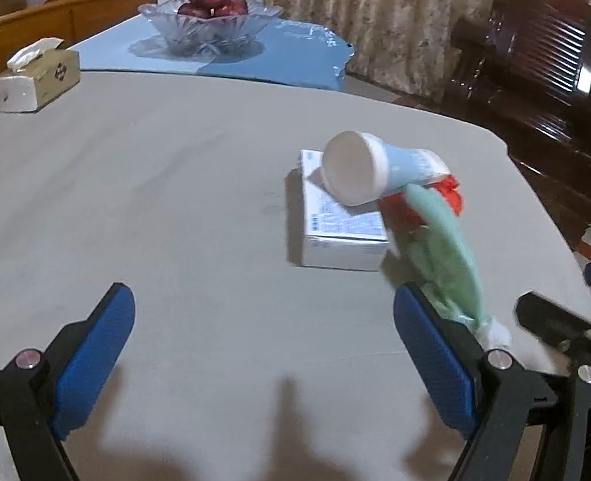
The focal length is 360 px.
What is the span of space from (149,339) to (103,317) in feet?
0.36

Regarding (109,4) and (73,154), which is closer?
(73,154)

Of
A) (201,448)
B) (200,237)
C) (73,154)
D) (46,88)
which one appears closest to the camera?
(201,448)

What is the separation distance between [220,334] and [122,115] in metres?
0.31

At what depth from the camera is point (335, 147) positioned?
23.4 cm

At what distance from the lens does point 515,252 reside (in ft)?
0.94

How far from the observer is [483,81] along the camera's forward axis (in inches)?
45.89

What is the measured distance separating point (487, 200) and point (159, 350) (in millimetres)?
338

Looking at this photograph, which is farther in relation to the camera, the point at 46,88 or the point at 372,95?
the point at 372,95

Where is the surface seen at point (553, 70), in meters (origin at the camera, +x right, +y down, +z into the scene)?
(1.303, -0.768, 1.252)

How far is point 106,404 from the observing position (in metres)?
0.15

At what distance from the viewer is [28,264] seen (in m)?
0.20

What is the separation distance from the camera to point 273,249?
10.02 inches

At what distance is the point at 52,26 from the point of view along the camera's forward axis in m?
0.81

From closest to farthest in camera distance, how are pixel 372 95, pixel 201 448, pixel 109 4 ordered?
pixel 201 448 < pixel 109 4 < pixel 372 95

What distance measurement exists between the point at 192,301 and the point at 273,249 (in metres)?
0.07

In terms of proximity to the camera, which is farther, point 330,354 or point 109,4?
point 109,4

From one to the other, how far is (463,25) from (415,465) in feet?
4.38

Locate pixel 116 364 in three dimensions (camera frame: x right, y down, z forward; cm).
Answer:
(-9.7, 7.3, 17.2)

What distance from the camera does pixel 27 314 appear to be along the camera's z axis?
17.6cm

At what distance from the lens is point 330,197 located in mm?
254

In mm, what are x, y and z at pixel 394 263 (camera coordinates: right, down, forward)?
(74, 19, 260)
